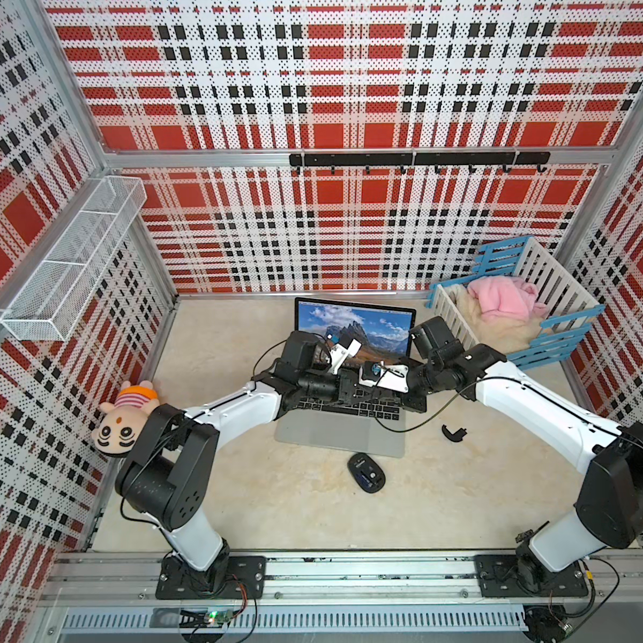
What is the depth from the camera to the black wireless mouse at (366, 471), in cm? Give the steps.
Edges: (350, 455), (382, 487)
Actual size ≈ 9.7 cm
Apparent size = sqrt((382 - 350)^2 + (487 - 455)^2) = 45 px
Focal length ≈ 390 px
Distance = focal length * actual size / apparent size = 390 * 9.7 / 45 = 84.1 cm
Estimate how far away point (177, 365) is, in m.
1.085
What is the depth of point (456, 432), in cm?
94.1
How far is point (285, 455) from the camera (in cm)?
91.1
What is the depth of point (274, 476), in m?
0.878
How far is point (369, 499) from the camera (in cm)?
84.6
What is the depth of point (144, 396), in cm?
94.8
